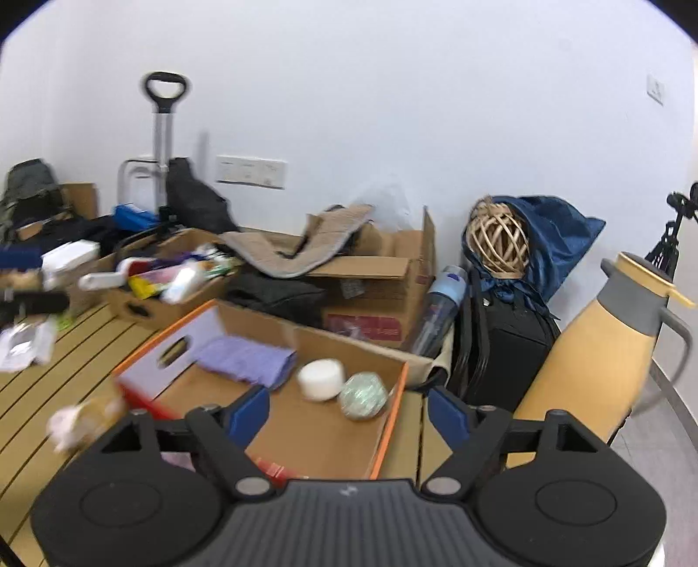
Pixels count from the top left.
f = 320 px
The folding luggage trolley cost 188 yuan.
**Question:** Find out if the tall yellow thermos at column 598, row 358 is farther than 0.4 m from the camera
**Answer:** no

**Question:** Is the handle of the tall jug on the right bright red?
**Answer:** No, it's grey.

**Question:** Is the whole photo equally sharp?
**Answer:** No, the left side looks blurrier than the middle and right.

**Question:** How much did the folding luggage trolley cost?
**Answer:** The folding luggage trolley cost 188 yuan.

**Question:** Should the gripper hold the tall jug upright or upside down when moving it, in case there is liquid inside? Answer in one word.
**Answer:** Upright

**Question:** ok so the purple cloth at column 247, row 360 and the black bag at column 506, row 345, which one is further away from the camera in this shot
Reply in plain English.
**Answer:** The black bag is farther.

